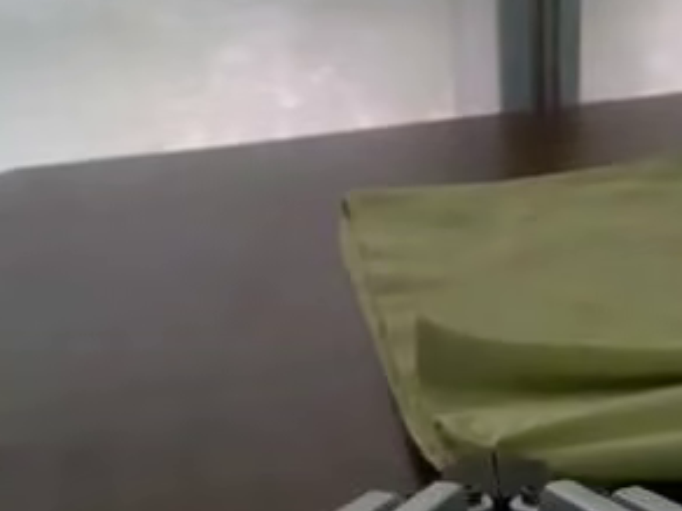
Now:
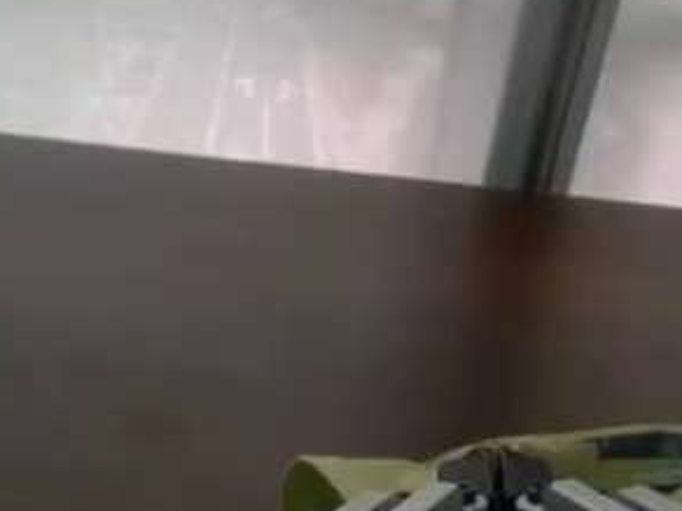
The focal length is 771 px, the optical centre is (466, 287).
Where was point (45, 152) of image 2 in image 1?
[138, 157]
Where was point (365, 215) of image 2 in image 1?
[394, 145]
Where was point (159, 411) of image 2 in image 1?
[256, 278]
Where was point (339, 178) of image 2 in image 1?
[370, 126]
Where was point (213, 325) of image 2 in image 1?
[286, 228]
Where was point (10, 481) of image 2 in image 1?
[163, 326]
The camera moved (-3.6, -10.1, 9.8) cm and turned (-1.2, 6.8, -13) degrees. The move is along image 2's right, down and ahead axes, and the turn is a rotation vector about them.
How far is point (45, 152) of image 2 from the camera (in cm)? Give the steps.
In image 1: (138, 157)
Lens distortion: small
Corrected for the turn = (138, 157) rotated by (1.2, -6.8, 13) degrees = (66, 47)
Shift in y = 47 - 152 = -105 px
Pixels from centre = 47 - 287 = -240 px
Depth = (focal length * move down - pixels from centre * move ahead) / shift = (771 * (-10.1) - (-240) * 9.8) / (-105) = (-7787.1 - (-2352)) / (-105) = -5435.1 / (-105) = 51.8 cm
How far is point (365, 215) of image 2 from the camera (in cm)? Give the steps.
In image 1: (394, 145)
Lens distortion: small
Corrected for the turn = (394, 145) rotated by (1.2, -6.8, 13) degrees = (337, 103)
Shift in y = 103 - 215 = -112 px
Pixels from centre = 103 - 287 = -184 px
Depth = (focal length * move down - pixels from centre * move ahead) / shift = (771 * (-10.1) - (-184) * 9.8) / (-112) = (-7787.1 - (-1803.2)) / (-112) = -5983.9 / (-112) = 53.4 cm
